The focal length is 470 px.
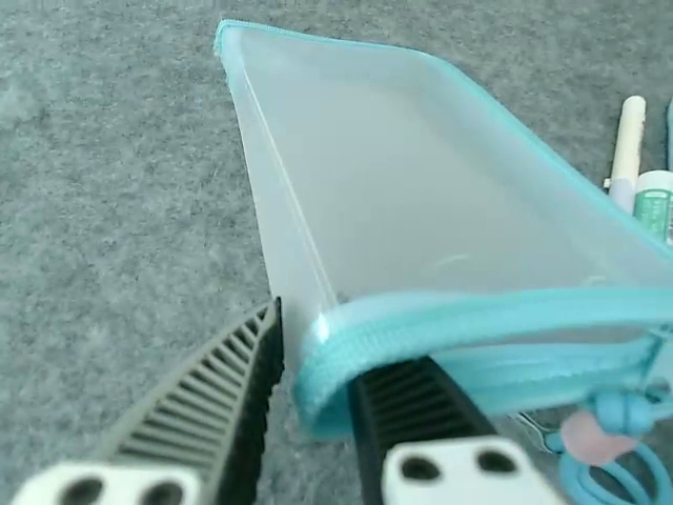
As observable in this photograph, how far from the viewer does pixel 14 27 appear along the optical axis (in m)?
0.289

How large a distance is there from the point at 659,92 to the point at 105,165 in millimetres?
369

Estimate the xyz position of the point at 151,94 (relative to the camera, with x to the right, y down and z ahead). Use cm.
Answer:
(-10.6, -9.4, 27.5)

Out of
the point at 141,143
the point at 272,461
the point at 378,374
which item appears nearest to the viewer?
the point at 378,374

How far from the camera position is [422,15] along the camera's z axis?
35.5cm

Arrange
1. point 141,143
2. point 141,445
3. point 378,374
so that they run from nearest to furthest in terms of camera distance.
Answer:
point 141,445, point 378,374, point 141,143

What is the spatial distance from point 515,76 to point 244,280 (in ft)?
0.804

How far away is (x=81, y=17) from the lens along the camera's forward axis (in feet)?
0.985

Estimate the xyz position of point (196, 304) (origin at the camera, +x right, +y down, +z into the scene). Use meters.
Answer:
(-0.065, 0.023, 0.222)

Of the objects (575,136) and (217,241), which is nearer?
(217,241)

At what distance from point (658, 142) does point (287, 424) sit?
0.304 m

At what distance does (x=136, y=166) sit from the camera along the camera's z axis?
0.824 ft

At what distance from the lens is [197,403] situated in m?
0.092

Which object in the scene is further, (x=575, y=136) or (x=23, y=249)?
(x=575, y=136)

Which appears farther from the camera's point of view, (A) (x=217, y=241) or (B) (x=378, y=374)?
(A) (x=217, y=241)

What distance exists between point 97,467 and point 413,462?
5.0cm

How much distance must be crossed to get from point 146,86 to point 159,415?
24.0 cm

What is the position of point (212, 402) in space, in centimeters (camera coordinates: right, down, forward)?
(-2.4, 2.9, 9.4)

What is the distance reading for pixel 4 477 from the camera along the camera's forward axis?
0.189 m

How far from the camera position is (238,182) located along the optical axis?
0.830 feet

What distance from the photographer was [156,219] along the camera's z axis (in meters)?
0.239

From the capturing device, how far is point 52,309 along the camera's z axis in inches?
8.56

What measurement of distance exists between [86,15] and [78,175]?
126 mm
